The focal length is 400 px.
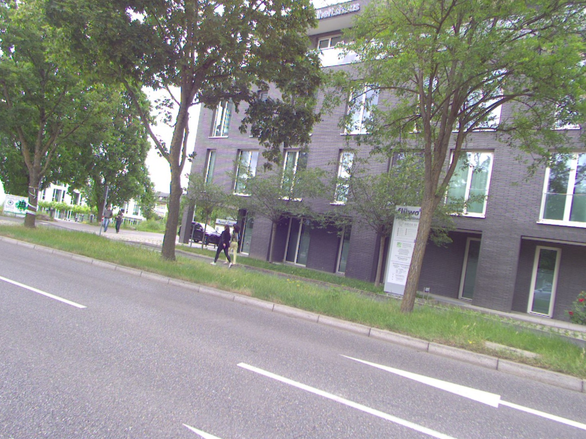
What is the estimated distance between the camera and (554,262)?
52.7ft

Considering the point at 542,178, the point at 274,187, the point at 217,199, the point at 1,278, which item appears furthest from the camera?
the point at 217,199

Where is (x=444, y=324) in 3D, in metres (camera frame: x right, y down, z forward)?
(2.93, 1.98, 7.75)

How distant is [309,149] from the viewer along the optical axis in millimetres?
11337

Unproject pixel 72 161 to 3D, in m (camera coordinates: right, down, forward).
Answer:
(-18.84, -4.72, 33.59)

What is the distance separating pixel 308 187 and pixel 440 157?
8.79 m

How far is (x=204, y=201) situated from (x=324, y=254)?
701 cm

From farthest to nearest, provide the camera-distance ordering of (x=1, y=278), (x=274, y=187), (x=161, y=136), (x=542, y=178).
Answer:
1. (x=274, y=187)
2. (x=542, y=178)
3. (x=161, y=136)
4. (x=1, y=278)

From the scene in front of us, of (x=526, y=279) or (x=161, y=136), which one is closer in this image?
(x=161, y=136)

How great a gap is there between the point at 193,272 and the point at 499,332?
706cm

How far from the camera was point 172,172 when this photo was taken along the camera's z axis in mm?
12235

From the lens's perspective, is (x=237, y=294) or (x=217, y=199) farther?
(x=217, y=199)

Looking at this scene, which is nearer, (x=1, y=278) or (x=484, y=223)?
(x=1, y=278)

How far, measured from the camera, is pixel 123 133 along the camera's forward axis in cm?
3401

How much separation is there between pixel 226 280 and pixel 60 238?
30.5ft

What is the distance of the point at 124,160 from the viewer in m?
37.4

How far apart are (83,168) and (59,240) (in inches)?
887

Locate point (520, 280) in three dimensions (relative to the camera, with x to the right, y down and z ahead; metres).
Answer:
(9.26, 2.42, 16.38)

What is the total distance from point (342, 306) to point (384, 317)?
0.90 metres

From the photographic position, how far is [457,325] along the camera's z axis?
23.7 ft

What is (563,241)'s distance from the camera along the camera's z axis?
15.2 m

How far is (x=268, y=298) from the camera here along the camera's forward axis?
26.9 ft

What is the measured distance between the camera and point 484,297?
1575 centimetres
